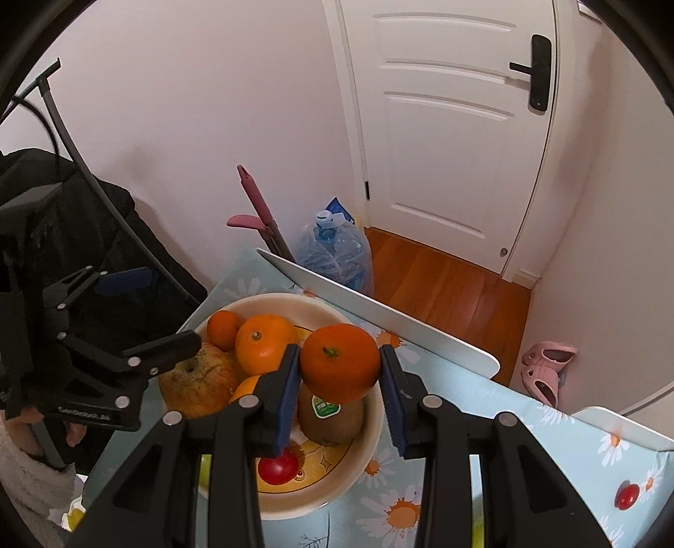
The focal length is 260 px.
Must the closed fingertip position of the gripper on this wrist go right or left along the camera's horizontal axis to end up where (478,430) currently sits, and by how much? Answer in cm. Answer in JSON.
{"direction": "right", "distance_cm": 4.4}

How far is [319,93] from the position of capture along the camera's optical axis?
778 millimetres

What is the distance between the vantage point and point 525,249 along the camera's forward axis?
2.972ft

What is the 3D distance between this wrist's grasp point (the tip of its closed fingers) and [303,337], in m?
0.115

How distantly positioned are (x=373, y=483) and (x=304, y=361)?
138mm

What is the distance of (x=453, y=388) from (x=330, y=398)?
13.7cm

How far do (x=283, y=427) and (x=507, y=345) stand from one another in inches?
44.53

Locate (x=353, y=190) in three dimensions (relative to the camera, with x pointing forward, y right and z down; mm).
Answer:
(1251, 80, -494)

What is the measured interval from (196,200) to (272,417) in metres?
0.711

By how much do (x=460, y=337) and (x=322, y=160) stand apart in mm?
923

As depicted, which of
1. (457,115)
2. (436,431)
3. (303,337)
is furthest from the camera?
(457,115)

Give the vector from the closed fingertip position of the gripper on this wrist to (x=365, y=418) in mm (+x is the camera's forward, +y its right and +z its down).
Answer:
(40, 19, 58)

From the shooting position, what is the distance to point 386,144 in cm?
96.8

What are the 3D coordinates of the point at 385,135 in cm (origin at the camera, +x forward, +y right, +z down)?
(93.6, 19.8, -63.7)

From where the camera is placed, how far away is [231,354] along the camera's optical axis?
217 millimetres

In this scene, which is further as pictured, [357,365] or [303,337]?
[303,337]

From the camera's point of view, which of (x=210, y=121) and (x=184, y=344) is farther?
(x=210, y=121)

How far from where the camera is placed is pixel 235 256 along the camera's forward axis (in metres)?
0.814

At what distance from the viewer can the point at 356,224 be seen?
133.4 centimetres

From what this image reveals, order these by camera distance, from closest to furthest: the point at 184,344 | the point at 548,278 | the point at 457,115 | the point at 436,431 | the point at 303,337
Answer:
the point at 436,431
the point at 184,344
the point at 303,337
the point at 457,115
the point at 548,278

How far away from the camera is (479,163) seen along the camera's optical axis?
78.5 cm

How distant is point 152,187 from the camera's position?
480mm

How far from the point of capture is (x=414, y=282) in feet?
3.853

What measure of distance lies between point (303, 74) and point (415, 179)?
25.38 inches

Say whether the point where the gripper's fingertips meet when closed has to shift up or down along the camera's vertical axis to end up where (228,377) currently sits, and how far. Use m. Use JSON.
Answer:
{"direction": "down", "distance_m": 0.033}

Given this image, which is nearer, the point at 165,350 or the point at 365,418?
the point at 165,350

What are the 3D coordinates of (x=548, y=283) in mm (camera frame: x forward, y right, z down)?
(805, 867, -19)
